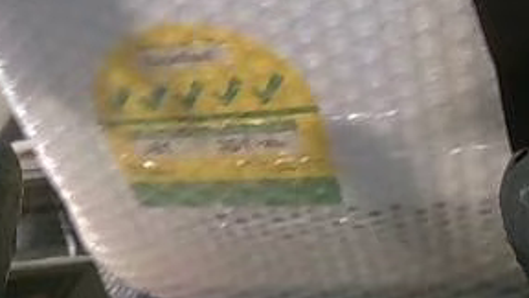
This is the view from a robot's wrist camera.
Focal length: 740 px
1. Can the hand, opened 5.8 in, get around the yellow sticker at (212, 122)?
yes
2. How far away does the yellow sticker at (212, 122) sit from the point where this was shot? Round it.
10 in
